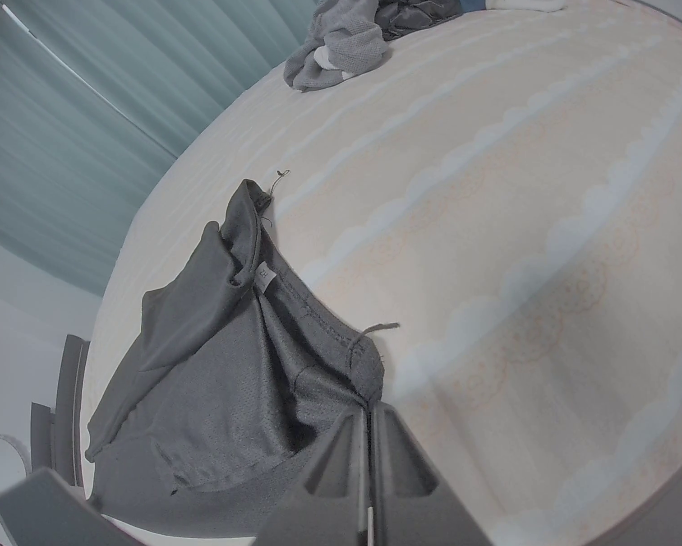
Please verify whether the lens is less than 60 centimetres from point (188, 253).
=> Yes
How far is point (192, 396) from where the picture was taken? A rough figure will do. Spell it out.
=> Thirteen centimetres
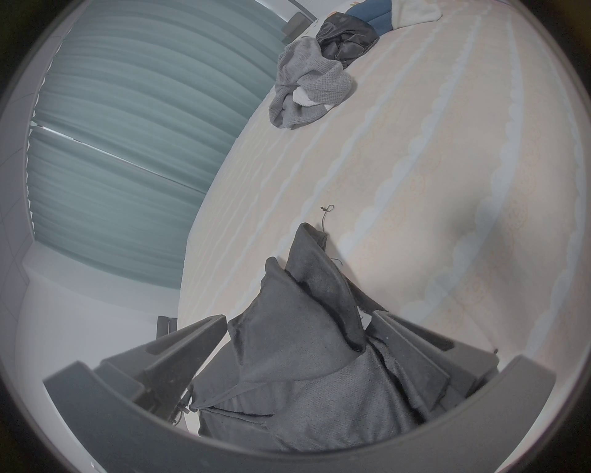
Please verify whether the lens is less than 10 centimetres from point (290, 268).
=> No
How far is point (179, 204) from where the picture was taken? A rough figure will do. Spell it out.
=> One hundred thirty-three centimetres
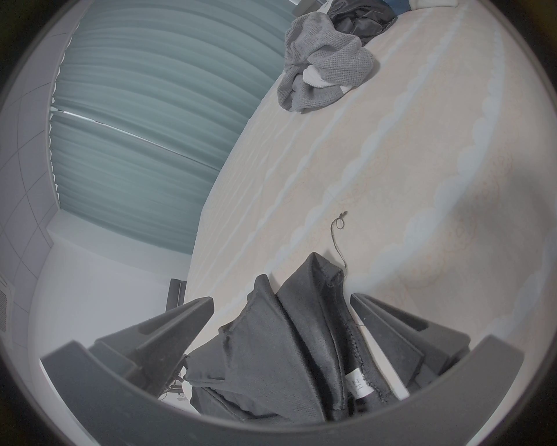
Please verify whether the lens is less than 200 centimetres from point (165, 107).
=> Yes
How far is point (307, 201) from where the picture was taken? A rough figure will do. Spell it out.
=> Sixteen centimetres
